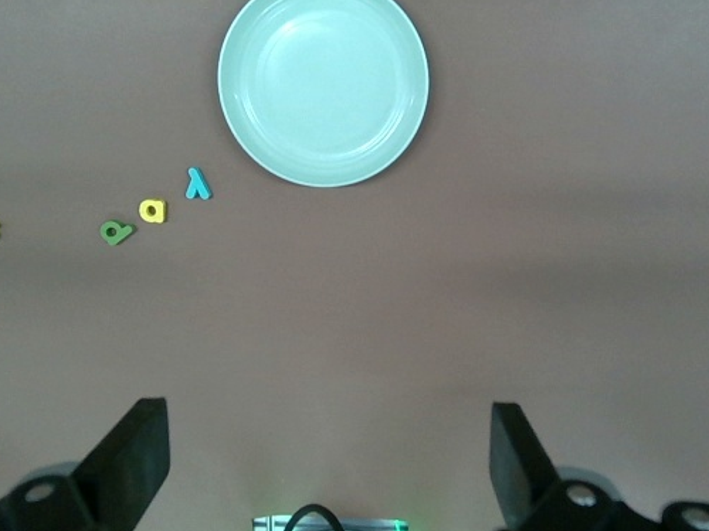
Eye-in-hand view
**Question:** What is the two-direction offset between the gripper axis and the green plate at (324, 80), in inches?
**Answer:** 1.2 to the left, then 5.8 up

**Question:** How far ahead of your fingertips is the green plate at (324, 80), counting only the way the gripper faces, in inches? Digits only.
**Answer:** 15.4

